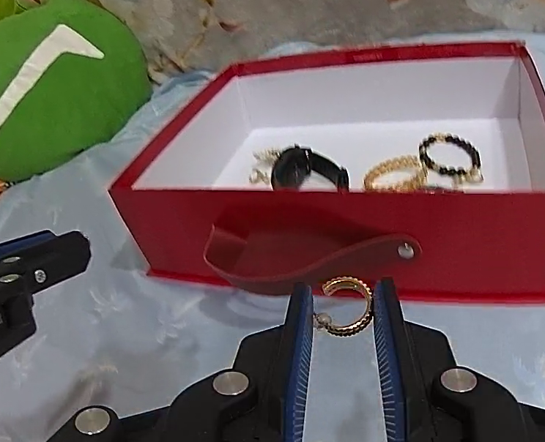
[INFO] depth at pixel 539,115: 12.1 in
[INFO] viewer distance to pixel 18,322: 4.7 in
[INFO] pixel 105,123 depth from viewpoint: 27.1 in
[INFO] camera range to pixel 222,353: 12.2 in
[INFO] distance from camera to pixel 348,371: 10.6 in
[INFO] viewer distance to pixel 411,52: 16.5 in
